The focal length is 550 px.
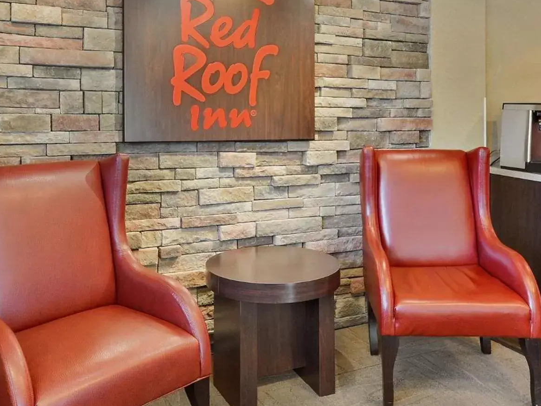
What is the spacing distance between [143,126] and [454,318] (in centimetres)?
167

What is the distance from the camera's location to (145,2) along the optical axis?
261cm

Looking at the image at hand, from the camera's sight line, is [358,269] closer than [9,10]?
No

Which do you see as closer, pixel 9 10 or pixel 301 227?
pixel 9 10

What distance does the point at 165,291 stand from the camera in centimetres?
206

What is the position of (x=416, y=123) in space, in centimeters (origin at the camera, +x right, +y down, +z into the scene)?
(93, -51, 353)

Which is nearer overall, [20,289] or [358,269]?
[20,289]

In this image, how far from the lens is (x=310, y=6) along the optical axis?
305 centimetres

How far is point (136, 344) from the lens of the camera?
1.85m

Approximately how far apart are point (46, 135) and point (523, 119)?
2.90 meters

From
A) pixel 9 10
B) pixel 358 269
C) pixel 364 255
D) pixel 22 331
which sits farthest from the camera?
pixel 358 269

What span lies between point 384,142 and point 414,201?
639mm

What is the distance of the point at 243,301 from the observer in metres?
2.32

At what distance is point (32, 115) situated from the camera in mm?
2489

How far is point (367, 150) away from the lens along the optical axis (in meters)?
2.89

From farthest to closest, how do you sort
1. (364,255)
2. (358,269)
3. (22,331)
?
(358,269) → (364,255) → (22,331)

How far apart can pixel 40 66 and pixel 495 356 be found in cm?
271

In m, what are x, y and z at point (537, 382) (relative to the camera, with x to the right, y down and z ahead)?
(1.13, 0.76, 2.41)

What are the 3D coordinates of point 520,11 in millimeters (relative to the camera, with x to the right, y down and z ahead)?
(1872, -1435, 4097)

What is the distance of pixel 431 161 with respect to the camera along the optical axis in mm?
3004

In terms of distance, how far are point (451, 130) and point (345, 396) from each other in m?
1.97

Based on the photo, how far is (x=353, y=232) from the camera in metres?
3.42

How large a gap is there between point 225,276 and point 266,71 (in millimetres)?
1187
